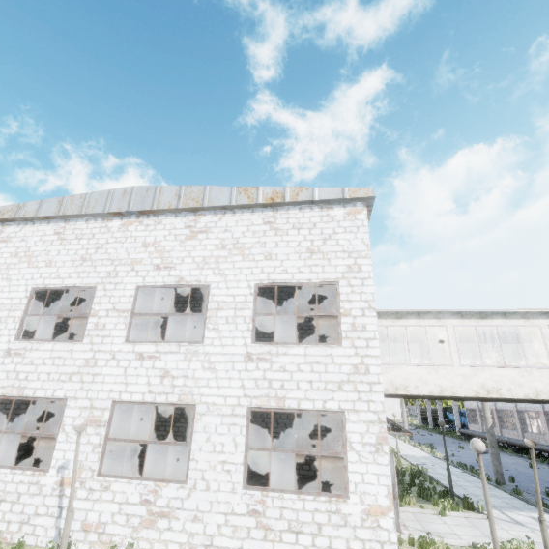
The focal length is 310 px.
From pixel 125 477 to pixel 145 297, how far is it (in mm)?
14185

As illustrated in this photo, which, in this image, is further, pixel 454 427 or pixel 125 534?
pixel 454 427

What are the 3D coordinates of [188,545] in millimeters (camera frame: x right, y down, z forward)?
(-2297, 7251, 8222)

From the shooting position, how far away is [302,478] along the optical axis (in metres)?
15.9

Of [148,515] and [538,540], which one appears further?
[538,540]

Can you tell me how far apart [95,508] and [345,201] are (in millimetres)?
12533

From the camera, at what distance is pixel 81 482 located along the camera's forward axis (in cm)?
917

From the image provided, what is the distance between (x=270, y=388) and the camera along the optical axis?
9434mm

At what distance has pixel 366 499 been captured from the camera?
8.07m

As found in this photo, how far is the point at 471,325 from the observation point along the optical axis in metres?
11.8

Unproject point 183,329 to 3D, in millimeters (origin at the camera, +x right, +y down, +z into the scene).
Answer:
(-6080, 3619, 20425)

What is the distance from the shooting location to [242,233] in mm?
11653

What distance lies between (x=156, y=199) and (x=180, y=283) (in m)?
3.85

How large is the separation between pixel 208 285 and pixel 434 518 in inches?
505

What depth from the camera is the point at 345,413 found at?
8892 mm

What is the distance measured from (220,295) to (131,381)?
402 cm

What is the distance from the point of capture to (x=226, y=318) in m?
10.5

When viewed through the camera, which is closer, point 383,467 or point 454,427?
point 383,467

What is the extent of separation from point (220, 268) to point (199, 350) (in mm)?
2974

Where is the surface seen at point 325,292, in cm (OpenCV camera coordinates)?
(325, 115, 2000)

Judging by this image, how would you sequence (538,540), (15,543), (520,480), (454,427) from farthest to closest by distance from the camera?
(454,427), (520,480), (538,540), (15,543)

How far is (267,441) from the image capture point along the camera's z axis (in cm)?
1723

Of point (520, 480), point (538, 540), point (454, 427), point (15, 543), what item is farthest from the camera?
point (454, 427)
